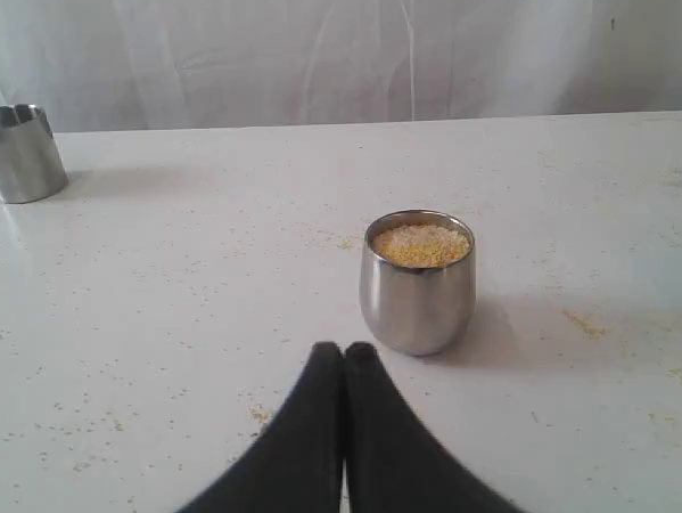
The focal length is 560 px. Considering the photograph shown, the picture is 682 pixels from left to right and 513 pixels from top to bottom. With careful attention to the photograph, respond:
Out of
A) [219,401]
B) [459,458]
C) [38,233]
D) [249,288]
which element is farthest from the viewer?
[38,233]

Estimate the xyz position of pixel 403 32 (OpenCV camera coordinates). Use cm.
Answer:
(8.3, -29.6, 73.3)

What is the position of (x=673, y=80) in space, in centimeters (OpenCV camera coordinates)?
(43.6, -23.1, 73.9)

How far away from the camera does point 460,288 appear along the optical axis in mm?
327

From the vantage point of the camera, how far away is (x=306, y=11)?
28.31 inches

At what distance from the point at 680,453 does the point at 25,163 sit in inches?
22.82

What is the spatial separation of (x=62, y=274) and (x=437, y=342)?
0.312m

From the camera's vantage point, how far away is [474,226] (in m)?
0.492

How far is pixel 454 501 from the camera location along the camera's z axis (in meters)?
0.066

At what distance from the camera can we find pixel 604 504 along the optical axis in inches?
10.91

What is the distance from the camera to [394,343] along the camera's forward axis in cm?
34.6

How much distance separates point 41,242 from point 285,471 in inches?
19.96

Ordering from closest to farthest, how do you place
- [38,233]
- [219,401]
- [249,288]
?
[219,401], [249,288], [38,233]

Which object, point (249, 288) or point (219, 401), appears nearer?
point (219, 401)

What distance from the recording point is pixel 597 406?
12.85 inches

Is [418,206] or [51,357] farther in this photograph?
[418,206]

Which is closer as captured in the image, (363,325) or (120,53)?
(363,325)

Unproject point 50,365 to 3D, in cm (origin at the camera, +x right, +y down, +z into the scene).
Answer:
(-19.0, 7.1, 37.2)

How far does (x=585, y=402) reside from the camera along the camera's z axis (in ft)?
1.079

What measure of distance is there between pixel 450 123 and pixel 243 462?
68.2cm

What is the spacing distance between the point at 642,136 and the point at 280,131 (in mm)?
432

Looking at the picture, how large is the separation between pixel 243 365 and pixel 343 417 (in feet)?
0.926

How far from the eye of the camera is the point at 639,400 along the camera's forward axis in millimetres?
330
